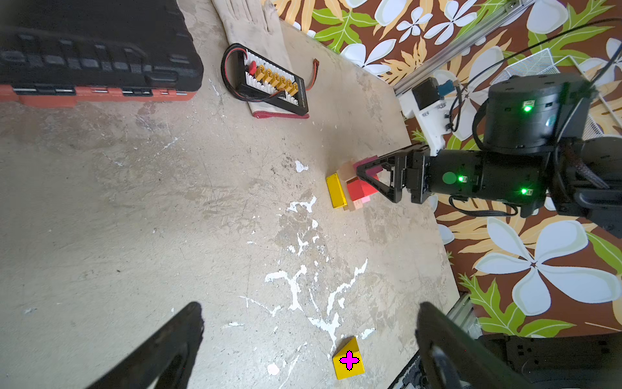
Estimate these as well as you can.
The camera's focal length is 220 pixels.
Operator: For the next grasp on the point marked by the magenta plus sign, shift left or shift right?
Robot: Right
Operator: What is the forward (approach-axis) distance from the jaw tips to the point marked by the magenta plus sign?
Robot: 0.12 m
